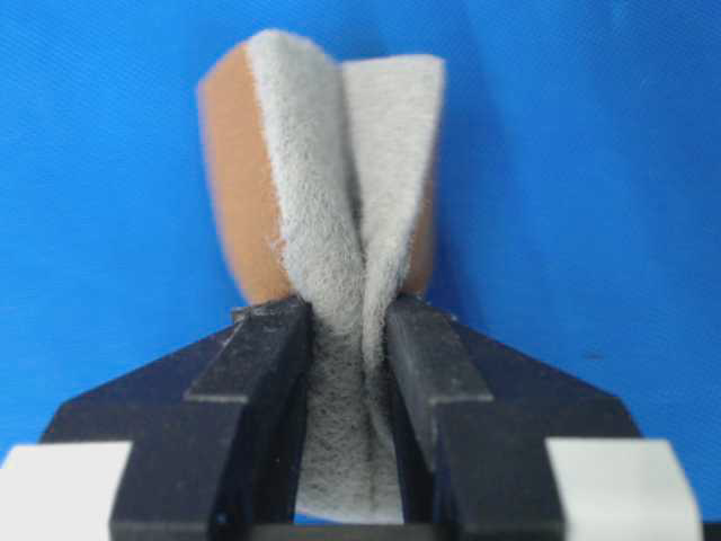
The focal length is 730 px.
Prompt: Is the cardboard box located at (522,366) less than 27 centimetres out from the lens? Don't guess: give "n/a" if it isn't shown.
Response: n/a

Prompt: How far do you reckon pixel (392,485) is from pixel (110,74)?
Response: 10.9 centimetres

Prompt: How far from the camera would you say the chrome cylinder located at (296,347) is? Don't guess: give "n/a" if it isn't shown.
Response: n/a

